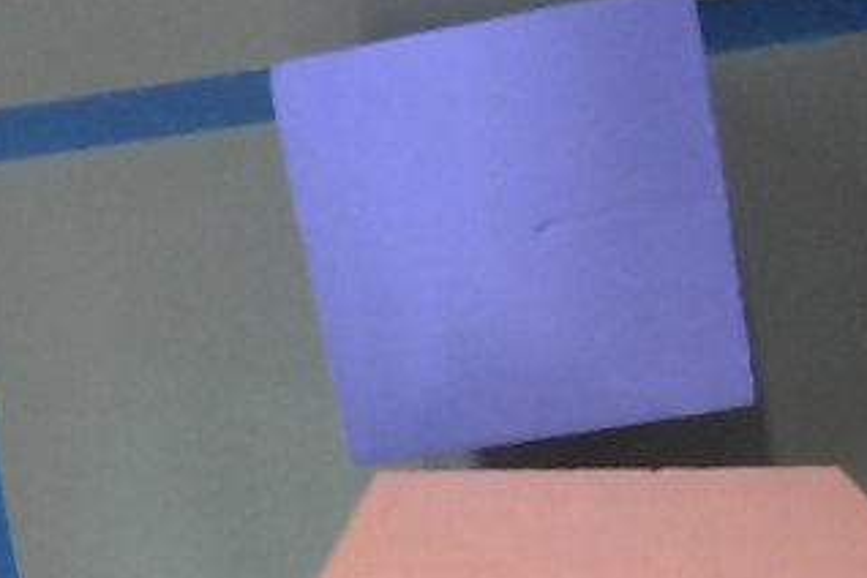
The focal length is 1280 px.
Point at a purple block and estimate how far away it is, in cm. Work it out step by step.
Pixel: (511, 181)
Edge pixels: (310, 259), (724, 193)
Span in the image = √((724 − 310)² + (259 − 193)²) = 419 px
Real span ≈ 5.9 cm
Depth = focal length × real span ÷ span in the image = 1280 × 5.9 ÷ 419 = 18.0 cm
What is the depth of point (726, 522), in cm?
14.4
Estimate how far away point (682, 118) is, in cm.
17.5
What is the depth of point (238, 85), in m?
0.240
